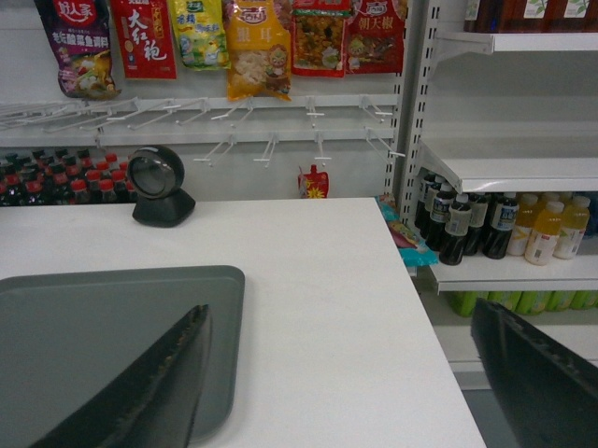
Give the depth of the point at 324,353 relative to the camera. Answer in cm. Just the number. 41.2
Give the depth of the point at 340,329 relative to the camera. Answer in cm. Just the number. 44.5
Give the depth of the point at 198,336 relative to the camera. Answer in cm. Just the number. 9.1
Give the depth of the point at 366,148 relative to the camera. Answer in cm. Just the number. 115.8
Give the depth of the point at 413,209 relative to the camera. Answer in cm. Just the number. 125.7
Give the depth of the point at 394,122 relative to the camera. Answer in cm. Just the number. 112.2
